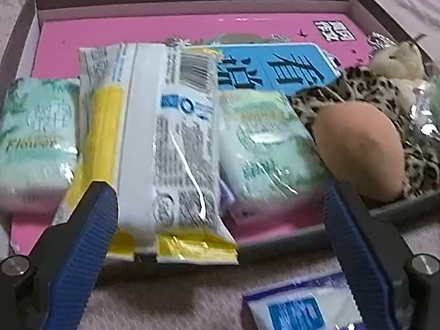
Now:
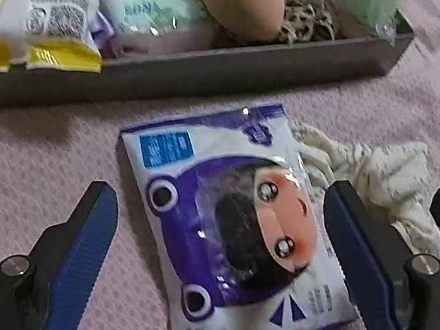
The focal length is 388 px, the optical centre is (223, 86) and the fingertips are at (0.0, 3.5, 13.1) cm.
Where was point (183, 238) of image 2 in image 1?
out of view
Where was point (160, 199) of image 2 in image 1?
out of view
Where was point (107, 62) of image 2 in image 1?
[239, 245]
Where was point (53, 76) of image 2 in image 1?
[184, 266]
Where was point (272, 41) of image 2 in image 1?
[392, 200]
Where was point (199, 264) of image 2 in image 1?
out of view
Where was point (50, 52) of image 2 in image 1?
[181, 242]
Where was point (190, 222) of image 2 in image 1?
out of view
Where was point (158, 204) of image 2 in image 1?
out of view
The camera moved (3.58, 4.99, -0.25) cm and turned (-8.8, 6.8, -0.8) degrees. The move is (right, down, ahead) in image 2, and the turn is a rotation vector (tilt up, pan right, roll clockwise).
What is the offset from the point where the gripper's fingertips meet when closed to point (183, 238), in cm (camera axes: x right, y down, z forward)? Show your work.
Same point in image 1: out of view, so can't triangulate
Estimated depth ≈ 13.9 cm
Right of the camera ≈ -1.5 cm
Down from the camera ≈ 5.7 cm
From the fingertips = (right, down, depth) - fingertips = (-1.5, 5.7, 13.9) - (0.0, 3.5, 13.1) = (-1.5, 2.2, 0.8) cm
Would closing now pinch that exact spot? no
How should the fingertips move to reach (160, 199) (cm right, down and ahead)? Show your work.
Same point in image 1: out of view, so can't triangulate
Estimated depth ≈ 14.8 cm
Right of the camera ≈ -2.5 cm
Down from the camera ≈ 4.5 cm
From the fingertips = (right, down, depth) - fingertips = (-2.5, 4.5, 14.8) - (0.0, 3.5, 13.1) = (-2.5, 1.0, 1.7) cm
Would closing now pinch that exact spot? maybe
